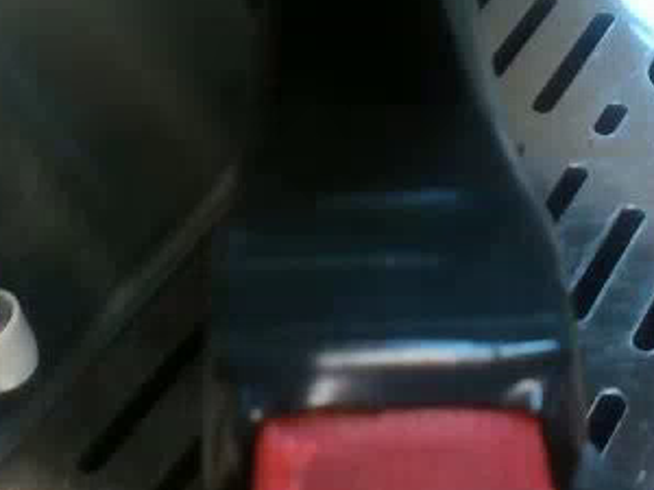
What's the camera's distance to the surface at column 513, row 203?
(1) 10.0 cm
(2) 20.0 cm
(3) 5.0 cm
1
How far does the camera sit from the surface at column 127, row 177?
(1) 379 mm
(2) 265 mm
2
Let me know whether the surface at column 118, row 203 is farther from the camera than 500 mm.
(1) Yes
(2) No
2
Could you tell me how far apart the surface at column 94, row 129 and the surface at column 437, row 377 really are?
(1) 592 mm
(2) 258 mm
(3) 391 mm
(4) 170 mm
4
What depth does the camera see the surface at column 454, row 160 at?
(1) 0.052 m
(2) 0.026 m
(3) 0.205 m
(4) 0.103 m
4
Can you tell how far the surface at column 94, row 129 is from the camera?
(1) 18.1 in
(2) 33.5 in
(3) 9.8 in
3
